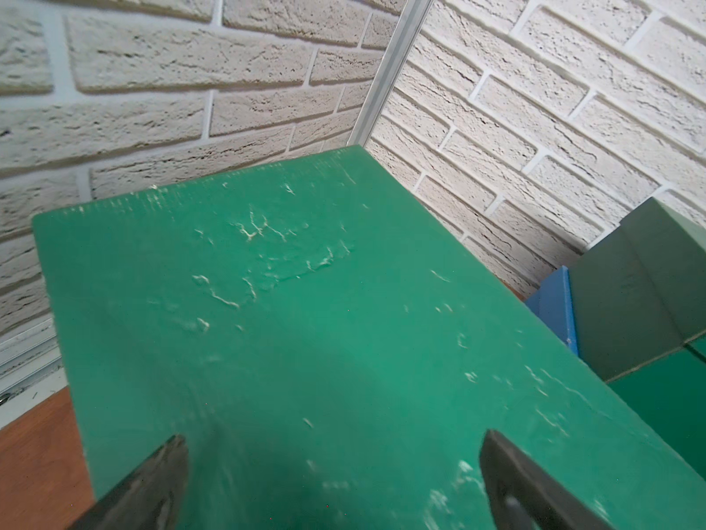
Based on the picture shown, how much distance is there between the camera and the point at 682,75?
0.431 metres

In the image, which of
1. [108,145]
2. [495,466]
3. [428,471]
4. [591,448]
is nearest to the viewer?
[495,466]

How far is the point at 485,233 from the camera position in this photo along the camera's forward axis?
0.640 metres

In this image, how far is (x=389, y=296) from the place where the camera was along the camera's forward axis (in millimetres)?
202

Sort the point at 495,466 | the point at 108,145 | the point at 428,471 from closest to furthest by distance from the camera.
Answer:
the point at 495,466 → the point at 428,471 → the point at 108,145

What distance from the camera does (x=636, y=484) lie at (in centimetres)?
18.8

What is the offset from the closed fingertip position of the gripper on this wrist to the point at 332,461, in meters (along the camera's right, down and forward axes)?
(-0.005, 0.036, 0.046)

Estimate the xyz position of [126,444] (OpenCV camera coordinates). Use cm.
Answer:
(-8.9, 6.6, 11.0)

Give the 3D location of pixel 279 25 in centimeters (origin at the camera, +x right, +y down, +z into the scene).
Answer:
(-7.5, -22.7, 30.2)

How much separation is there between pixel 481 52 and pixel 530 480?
0.613m

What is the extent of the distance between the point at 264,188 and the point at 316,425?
182 millimetres

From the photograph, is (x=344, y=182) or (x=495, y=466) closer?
(x=495, y=466)

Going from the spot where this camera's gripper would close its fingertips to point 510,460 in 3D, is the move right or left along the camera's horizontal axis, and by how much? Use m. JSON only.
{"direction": "right", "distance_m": 0.047}

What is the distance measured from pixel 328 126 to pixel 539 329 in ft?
1.400

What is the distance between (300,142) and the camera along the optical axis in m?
0.477

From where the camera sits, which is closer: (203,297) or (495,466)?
(495,466)

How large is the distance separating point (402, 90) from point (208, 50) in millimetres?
436

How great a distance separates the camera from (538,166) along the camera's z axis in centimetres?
54.9

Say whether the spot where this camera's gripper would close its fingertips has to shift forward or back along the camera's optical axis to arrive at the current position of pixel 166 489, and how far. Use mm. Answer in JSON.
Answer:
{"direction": "back", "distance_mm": 18}

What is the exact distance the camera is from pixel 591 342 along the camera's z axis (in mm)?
297

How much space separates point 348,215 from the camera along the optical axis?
0.250m

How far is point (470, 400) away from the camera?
0.176 m

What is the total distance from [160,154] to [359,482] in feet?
0.983

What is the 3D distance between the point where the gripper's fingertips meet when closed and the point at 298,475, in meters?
0.058

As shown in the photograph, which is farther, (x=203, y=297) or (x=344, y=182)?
(x=344, y=182)

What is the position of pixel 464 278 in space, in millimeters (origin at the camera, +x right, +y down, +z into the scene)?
(90, 10, 247)

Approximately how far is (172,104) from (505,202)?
56.9 cm
